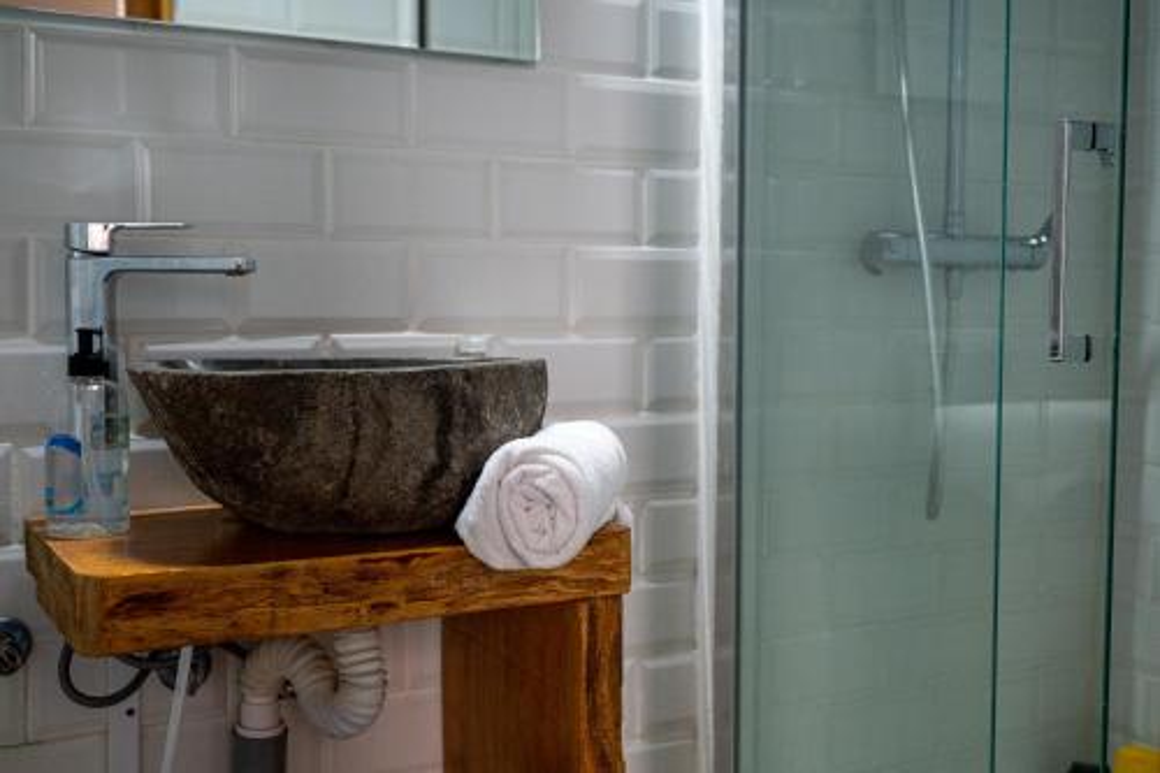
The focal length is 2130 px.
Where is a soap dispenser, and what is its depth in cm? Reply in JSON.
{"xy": [89, 449], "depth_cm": 177.2}
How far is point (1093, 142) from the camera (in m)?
1.769
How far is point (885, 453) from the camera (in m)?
1.919
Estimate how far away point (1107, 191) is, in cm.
177.7
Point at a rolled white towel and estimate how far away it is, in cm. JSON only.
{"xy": [546, 497], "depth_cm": 168.9}
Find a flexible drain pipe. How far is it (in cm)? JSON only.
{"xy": [316, 692], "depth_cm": 190.7}
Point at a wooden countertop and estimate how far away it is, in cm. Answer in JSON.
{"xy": [281, 581], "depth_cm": 163.9}
